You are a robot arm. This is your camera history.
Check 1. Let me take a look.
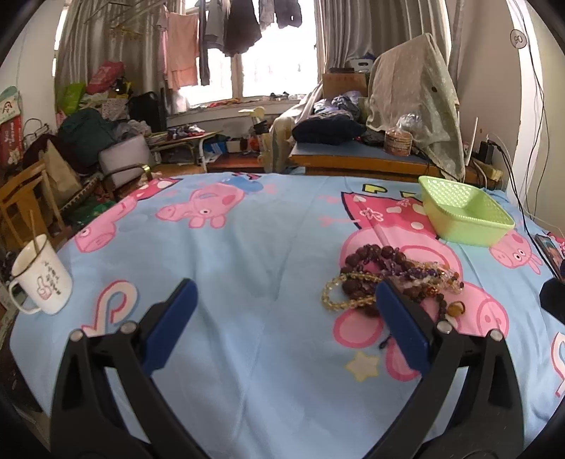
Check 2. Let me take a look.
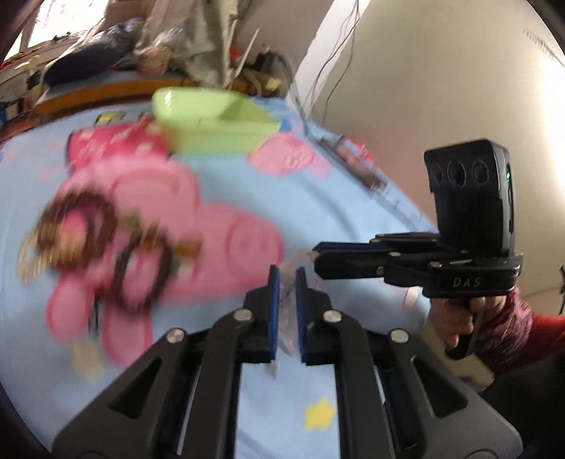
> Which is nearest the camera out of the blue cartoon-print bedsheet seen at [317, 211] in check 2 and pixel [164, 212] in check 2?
pixel [164, 212] in check 2
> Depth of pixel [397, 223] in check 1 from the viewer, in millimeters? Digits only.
313
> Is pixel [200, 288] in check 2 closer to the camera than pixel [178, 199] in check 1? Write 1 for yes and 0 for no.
1
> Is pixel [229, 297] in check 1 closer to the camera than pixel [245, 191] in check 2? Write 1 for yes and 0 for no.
1
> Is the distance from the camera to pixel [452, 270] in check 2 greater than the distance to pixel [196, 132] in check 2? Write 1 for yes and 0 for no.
0
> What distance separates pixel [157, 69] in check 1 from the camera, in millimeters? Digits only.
1466
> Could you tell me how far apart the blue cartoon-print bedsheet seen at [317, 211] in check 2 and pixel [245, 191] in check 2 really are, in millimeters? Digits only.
92
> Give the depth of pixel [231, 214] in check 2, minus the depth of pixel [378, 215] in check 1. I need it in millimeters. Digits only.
-128
